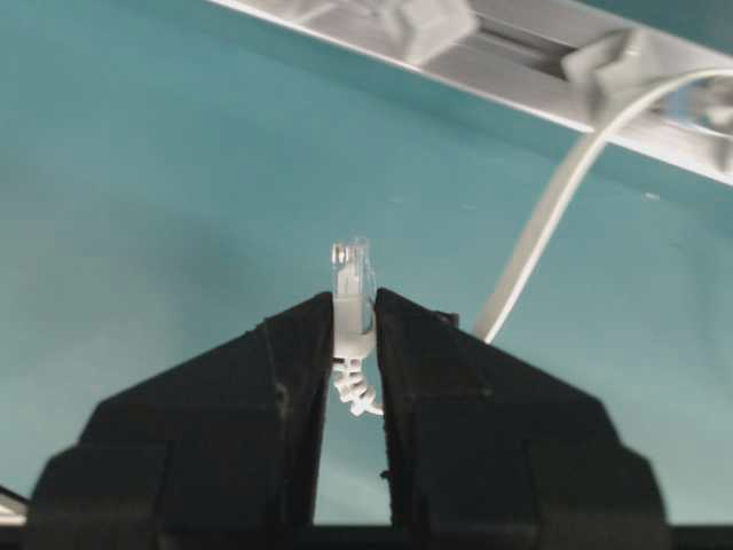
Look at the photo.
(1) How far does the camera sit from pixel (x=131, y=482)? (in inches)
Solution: approx. 2.8 in
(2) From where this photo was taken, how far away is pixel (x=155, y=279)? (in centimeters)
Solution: approx. 25.7 cm
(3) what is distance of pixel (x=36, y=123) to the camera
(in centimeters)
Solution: approx. 25.1 cm
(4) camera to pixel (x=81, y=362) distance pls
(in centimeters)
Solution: approx. 26.9 cm
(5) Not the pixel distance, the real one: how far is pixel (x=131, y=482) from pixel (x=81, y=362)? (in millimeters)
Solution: approx. 214 mm
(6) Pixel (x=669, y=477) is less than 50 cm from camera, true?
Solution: yes
